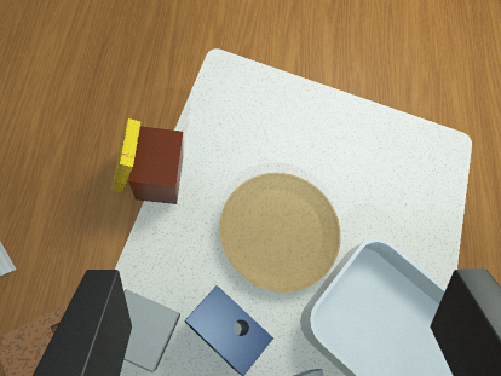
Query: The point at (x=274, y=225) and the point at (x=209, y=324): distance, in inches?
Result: 5.5 inches
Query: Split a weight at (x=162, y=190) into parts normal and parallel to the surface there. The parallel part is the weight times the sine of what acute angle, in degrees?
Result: 89°
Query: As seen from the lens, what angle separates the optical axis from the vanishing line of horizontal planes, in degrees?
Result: 68°
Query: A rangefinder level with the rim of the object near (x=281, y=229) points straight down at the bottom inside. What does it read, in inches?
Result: 0.4 inches
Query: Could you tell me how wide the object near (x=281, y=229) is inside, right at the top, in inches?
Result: 5.2 inches
